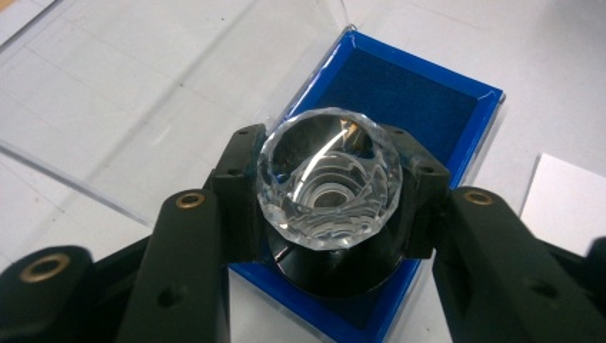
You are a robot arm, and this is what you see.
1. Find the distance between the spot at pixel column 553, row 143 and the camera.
Somewhere near 150 millimeters.
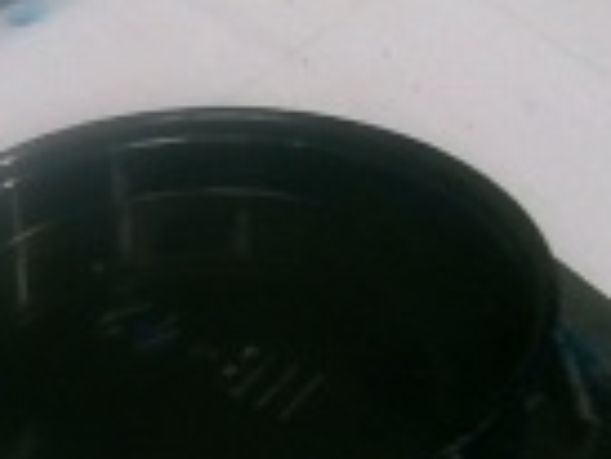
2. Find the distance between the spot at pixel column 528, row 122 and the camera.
Somewhere near 257 millimeters.
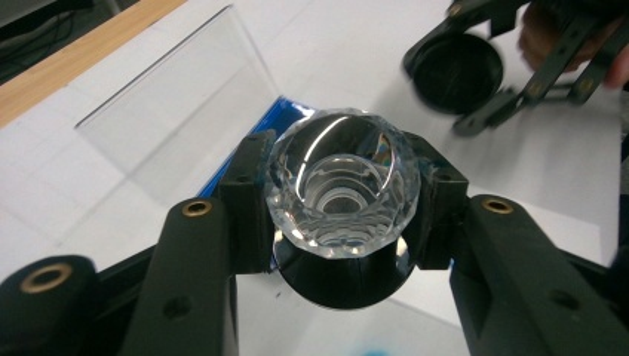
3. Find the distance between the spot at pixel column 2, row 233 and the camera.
Somewhere near 236 millimeters.
